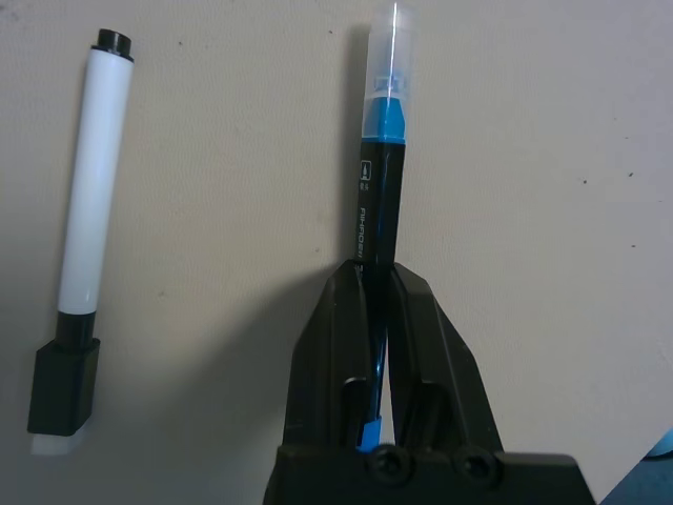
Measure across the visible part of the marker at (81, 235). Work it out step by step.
Real size ≈ 13.8 cm
Opposite edges: (54, 454), (108, 30)
Size in pixels = sqrt((108 - 54)^2 + (454 - 30)^2) = 427 px
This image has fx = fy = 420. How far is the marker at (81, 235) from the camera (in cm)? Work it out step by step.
Depth = focal length * real size / size in pixels = 420 * 13.8 / 427 = 13.6 cm
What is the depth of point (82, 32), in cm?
11.8
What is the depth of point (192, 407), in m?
0.145
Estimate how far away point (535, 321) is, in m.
0.158
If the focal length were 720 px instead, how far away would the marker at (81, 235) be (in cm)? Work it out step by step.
Depth = focal length * real size / size in pixels = 720 * 13.8 / 427 = 23.3 cm
